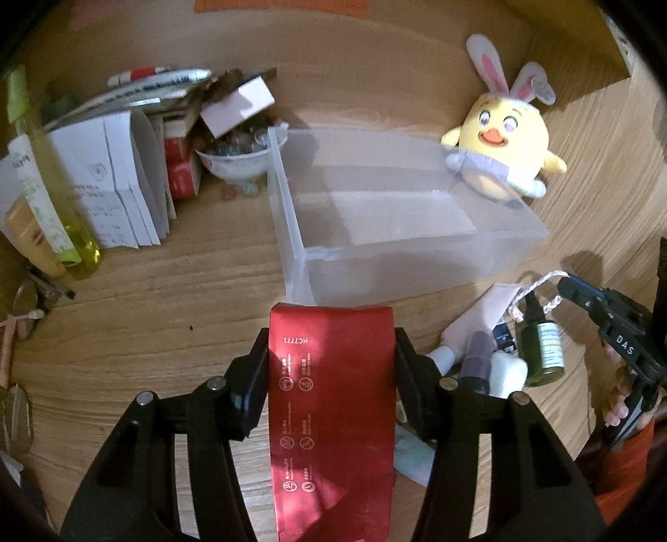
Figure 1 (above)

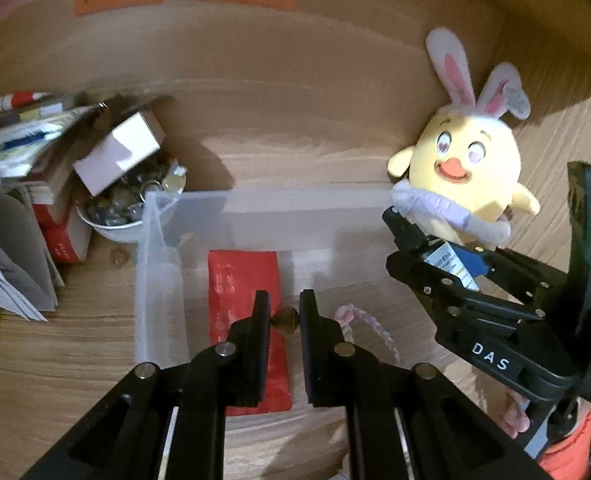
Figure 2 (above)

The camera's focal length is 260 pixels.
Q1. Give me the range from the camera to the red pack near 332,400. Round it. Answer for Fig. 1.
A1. Measured from the camera, the red pack near 332,400 is 9 centimeters away.

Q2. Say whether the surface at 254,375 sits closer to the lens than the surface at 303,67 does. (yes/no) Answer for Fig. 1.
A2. yes

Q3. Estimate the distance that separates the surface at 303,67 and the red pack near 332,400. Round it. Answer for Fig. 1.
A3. Going straight from the surface at 303,67 to the red pack near 332,400 covers 35 centimeters.

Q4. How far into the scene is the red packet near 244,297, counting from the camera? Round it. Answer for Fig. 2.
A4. The red packet near 244,297 lies at roughly 19 centimeters from the camera.

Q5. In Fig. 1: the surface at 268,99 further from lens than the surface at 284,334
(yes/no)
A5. yes

